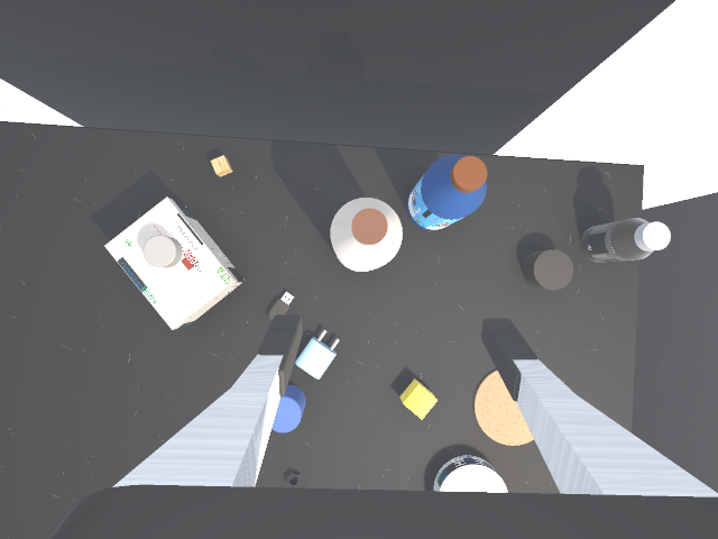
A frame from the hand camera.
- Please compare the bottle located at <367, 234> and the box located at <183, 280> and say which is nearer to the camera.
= bottle
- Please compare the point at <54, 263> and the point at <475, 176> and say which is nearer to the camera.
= point at <475, 176>
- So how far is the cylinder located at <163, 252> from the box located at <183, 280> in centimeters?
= 3.9
